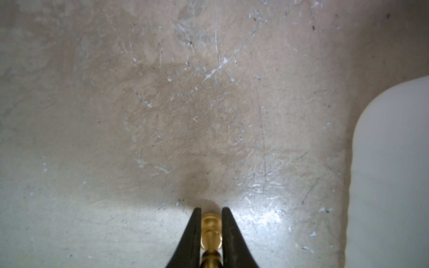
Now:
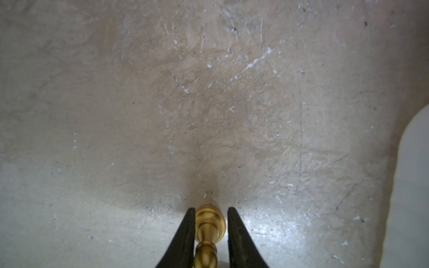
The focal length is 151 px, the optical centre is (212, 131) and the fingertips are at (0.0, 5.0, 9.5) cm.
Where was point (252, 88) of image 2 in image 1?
[212, 97]
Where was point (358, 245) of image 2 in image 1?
[325, 234]
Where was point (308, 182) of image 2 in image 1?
[273, 181]
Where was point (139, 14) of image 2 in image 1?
[96, 35]
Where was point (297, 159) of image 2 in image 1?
[261, 160]
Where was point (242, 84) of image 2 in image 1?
[203, 94]
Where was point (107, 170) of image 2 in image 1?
[80, 189]
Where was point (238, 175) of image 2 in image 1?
[207, 181]
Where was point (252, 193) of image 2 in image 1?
[222, 197]
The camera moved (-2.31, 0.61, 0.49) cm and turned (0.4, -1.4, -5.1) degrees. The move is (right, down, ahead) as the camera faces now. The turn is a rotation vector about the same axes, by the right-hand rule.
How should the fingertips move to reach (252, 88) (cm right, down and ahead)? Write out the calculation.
Match in image 1: (212, 97)
Lens distortion: small
Corrected for the turn = (212, 97) rotated by (-0.4, 1.4, 5.1) degrees = (219, 98)
Disparity in x = 219 - 252 = -33 px
Pixels from centre = 219 - 212 = 7 px
Depth = (focal length * move right - pixels from centre * move ahead) / disparity = (151 * (-2.31) - 7 * 0.49) / (-33) = (-348.81 - 3.43) / (-33) = -352.24 / (-33) = 10.7 cm
Right of the camera: about 2.8 cm
Down from the camera: about -2.9 cm
Offset = (right, down, depth) - fingertips = (2.8, -2.9, 10.7) - (0.0, 5.0, 9.5) = (2.8, -7.9, 1.2) cm
Between the fingers? no
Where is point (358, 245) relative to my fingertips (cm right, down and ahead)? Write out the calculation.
Match in image 1: (325, 234)
Lens distortion: small
Corrected for the turn = (325, 234) rotated by (-0.4, 1.4, 5.1) degrees = (321, 248)
Disparity in x = 321 - 358 = -37 px
Pixels from centre = 321 - 212 = 109 px
Depth = (focal length * move right - pixels from centre * move ahead) / disparity = (151 * (-2.31) - 109 * 0.49) / (-37) = (-348.81 - 53.41) / (-37) = -402.22 / (-37) = 10.9 cm
Right of the camera: about 10.5 cm
Down from the camera: about 7.7 cm
Offset = (right, down, depth) - fingertips = (10.5, 7.7, 10.9) - (0.0, 5.0, 9.5) = (10.5, 2.7, 1.4) cm
Between the fingers? no
